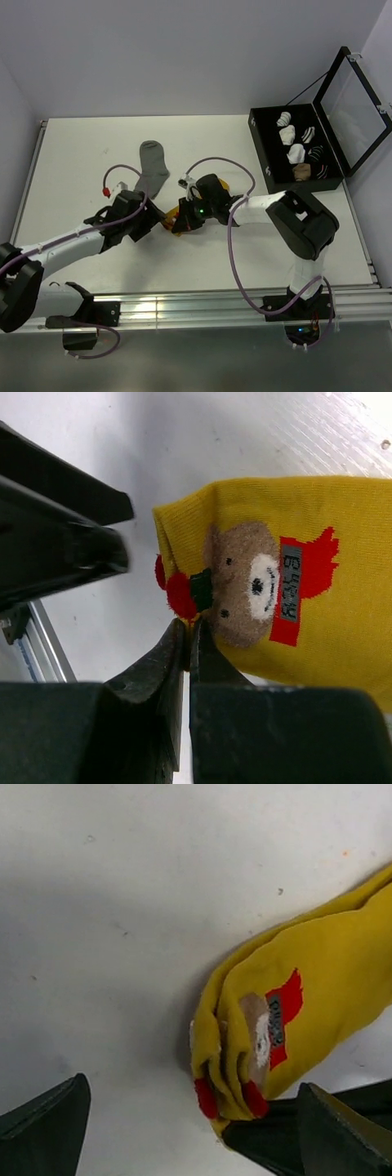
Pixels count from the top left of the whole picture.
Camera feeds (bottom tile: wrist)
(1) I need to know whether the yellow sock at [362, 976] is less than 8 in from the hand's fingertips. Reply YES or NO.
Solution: YES
